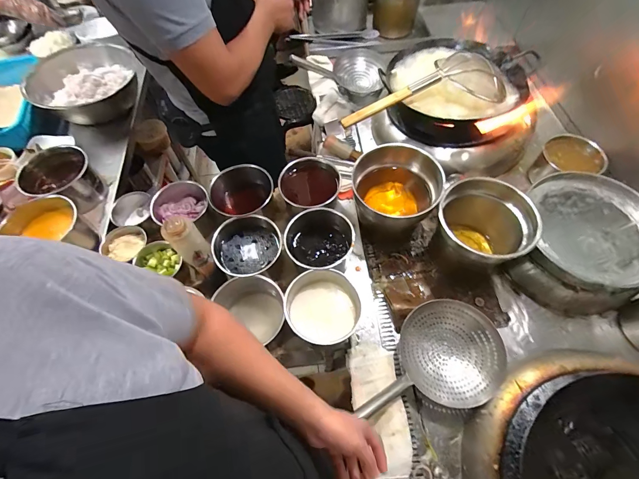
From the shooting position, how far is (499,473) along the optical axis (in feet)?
1.934

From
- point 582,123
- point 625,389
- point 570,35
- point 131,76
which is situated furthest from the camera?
point 570,35

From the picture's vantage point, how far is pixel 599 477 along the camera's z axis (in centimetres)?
54.9

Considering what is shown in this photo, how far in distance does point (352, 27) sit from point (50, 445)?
5.402ft

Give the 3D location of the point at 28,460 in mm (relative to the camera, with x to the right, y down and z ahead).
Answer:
(-146, 111, 157)

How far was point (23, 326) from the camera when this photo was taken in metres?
0.187

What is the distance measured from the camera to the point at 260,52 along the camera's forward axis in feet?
2.550

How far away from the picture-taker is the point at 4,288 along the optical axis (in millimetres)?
189

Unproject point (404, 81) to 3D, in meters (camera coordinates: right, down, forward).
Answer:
(0.286, -0.531, 1.052)

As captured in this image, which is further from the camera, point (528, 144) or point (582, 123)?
point (582, 123)

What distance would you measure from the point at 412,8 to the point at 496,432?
1409 mm

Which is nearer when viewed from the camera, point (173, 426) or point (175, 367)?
point (173, 426)

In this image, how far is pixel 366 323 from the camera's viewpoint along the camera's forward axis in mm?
847

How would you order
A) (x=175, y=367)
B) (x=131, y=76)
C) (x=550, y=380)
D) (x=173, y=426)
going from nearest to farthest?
(x=173, y=426) → (x=175, y=367) → (x=550, y=380) → (x=131, y=76)

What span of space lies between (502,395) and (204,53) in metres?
0.947

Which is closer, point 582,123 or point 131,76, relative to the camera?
point 131,76

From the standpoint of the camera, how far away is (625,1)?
1.175 meters

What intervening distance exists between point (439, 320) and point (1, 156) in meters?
1.274

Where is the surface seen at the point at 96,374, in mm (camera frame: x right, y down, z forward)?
(-146, 88, 205)

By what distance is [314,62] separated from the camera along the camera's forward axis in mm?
1226

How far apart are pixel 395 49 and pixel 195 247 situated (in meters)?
1.057

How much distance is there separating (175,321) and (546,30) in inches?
69.40

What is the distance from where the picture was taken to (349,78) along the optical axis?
124.9 centimetres
